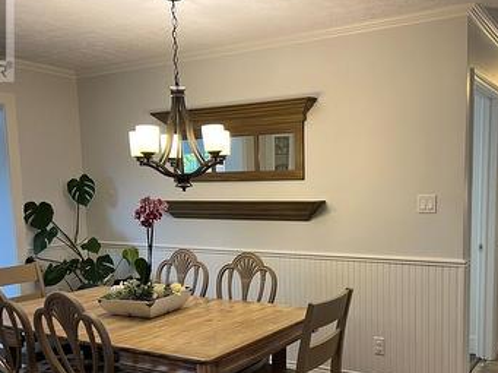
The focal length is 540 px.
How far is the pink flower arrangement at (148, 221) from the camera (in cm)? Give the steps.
Edges: (165, 201), (149, 271)
Actual size: about 36.4 cm
Apparent size = sqrt((165 - 149)^2 + (271 - 201)^2) = 72 px
Distance from the camera = focal length * actual size / apparent size = 540 * 36.4 / 72 = 273.0 cm
